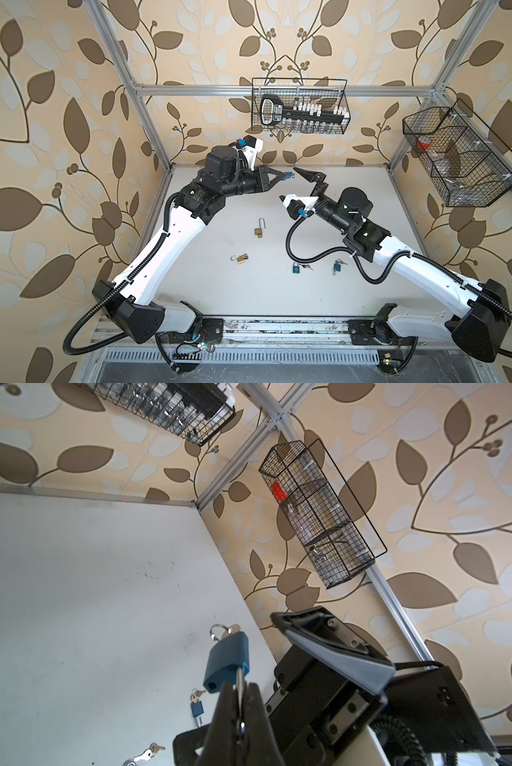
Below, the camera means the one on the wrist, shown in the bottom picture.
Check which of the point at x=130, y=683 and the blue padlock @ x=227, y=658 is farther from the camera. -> The point at x=130, y=683.
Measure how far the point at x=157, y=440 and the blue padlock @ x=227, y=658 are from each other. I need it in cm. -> About 59.6 centimeters.
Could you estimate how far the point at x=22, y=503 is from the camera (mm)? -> About 395 millimeters.
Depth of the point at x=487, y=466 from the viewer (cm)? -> About 50.7 centimeters.
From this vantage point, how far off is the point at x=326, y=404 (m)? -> About 0.627 meters.
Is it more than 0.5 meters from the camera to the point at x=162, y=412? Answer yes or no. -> No.
